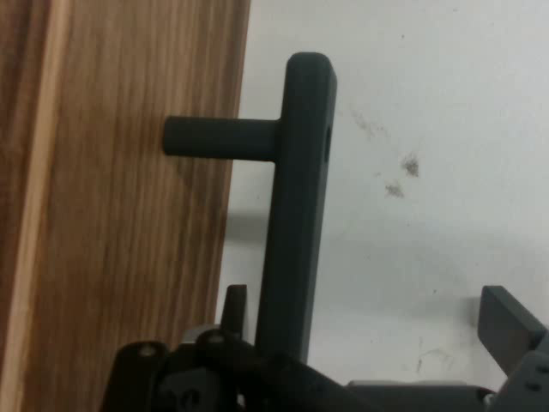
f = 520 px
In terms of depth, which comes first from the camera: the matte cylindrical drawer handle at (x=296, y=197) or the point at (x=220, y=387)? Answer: the point at (x=220, y=387)
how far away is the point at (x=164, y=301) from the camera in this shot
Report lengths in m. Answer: around 0.186 meters
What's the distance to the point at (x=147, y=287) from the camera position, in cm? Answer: around 17.3 centimeters
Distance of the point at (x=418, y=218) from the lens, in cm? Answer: around 21.5 centimeters
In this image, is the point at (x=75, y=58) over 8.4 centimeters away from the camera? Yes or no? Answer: yes
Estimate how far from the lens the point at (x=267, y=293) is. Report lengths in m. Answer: around 0.153 meters
